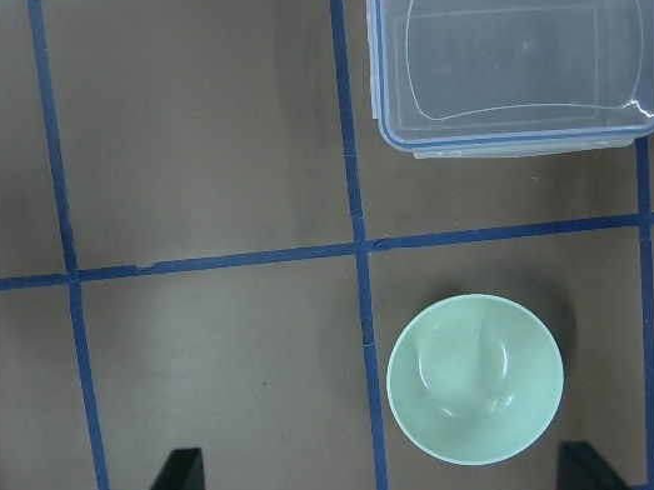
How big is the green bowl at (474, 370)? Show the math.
True size ≈ 13.4 cm
Edges: (387, 379), (563, 379)
Size in pixels = 563 - 387 = 176 px
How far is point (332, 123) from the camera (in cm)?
47.9
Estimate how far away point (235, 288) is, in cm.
49.5
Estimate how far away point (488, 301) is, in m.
0.46
